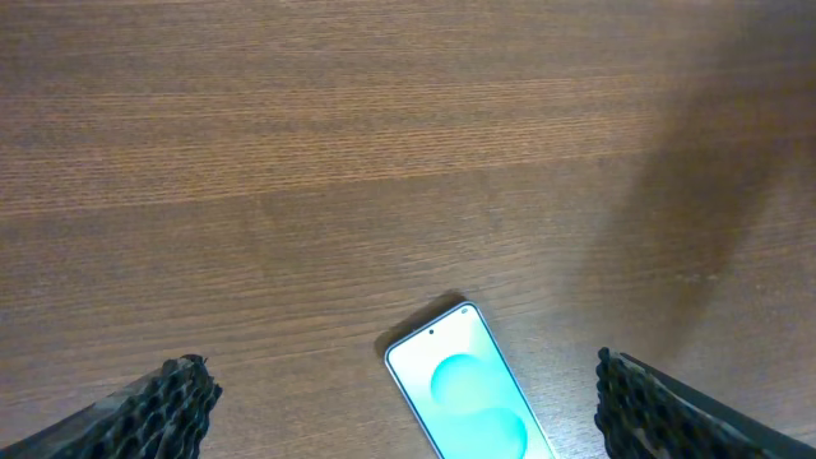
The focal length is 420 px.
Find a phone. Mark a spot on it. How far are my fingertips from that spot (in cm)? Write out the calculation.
Where the fingertips would meet: at (405, 376), depth ≈ 9.5 cm
Phone: at (451, 374), depth ≈ 27.2 cm
Ahead = object depth - fingertip depth = 27.2 - 9.5 = 17.7 cm
Right of the fingertips ≈ 2.9 cm
Down from the fingertips ≈ 6.1 cm
Distance = √(ahead² + right² + down²) = √(17.7² + 2.9² + 6.1²) = 18.9 cm
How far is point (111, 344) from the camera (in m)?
0.238
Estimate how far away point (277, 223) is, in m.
0.257
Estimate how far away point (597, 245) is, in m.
0.304
